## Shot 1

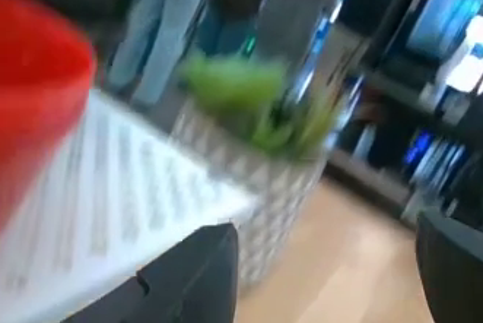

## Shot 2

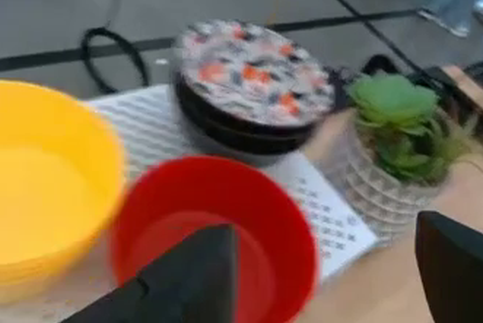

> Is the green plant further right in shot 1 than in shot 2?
no
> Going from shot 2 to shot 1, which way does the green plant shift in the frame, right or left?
left
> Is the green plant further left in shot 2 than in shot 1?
no
